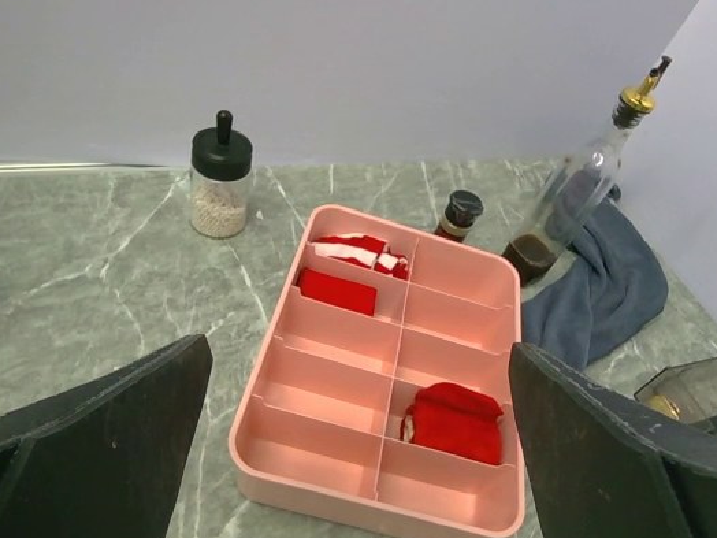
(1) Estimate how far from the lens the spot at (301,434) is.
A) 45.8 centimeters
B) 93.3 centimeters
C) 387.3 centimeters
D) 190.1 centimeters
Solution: A
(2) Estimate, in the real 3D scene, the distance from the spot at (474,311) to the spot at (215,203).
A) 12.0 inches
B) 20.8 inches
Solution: A
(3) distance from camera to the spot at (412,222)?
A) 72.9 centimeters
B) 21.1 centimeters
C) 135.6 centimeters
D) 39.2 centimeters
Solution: A
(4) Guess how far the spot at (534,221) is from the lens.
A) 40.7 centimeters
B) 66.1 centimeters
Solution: B
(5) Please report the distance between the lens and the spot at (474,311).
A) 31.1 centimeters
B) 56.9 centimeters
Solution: B
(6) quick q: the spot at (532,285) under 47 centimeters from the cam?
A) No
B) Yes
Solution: A
